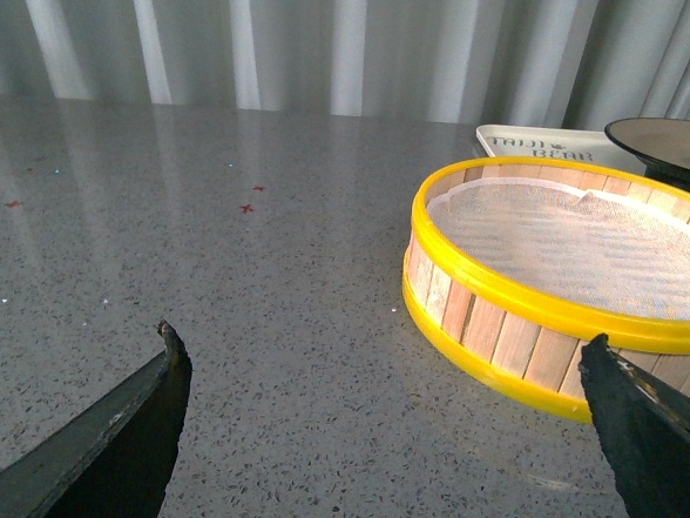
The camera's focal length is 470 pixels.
- the spot at (292,498) camera range: 196 millimeters
- the spot at (352,227) range from camera: 411 millimeters
- depth reading for the spot at (312,381): 254 millimeters
- the spot at (620,485) depth value: 88 millimeters
- the spot at (614,185) camera range: 376 millimeters
- the spot at (234,224) z-depth: 404 millimeters
